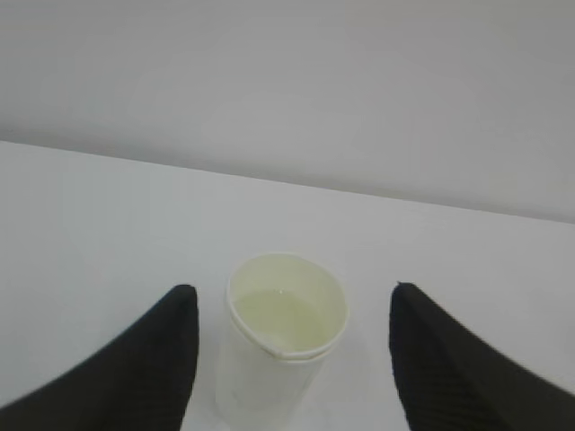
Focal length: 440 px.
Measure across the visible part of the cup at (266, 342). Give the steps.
Actual size: about 5.7 cm
Endpoints: (222, 337), (332, 350)
Size in the image = sqrt((332 - 222)^2 + (350 - 337)^2) = 111 px
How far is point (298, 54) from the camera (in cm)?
44.2
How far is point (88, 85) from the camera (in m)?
0.441
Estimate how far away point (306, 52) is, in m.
0.442
